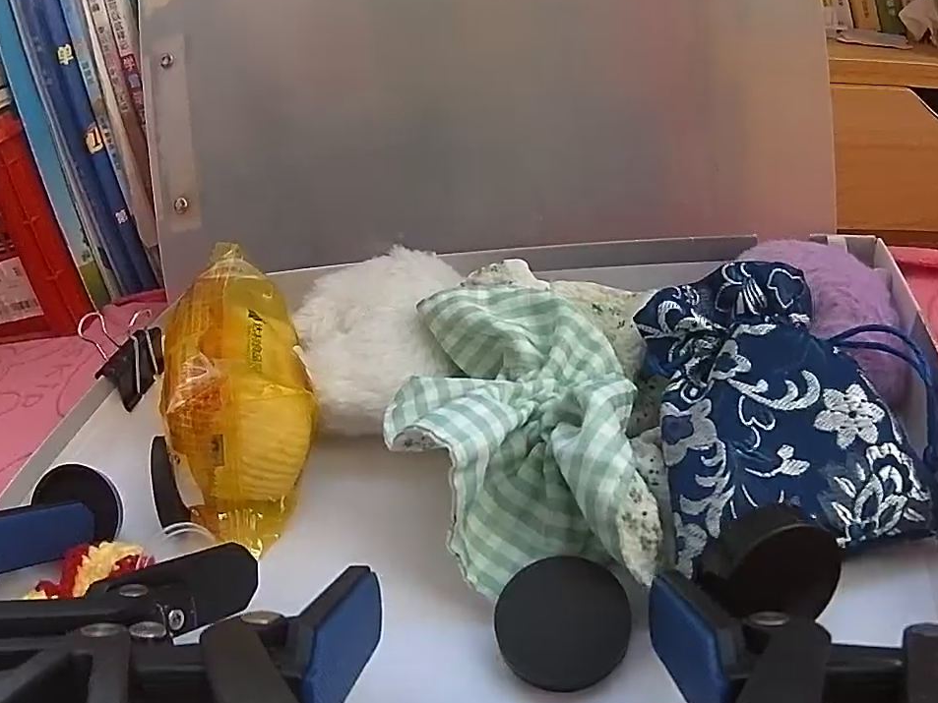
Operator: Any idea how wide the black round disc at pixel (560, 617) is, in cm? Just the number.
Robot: 3.3
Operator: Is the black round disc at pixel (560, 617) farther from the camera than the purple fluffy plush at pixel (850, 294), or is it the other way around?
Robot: purple fluffy plush
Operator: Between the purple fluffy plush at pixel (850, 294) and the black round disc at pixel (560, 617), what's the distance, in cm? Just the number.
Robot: 13.7
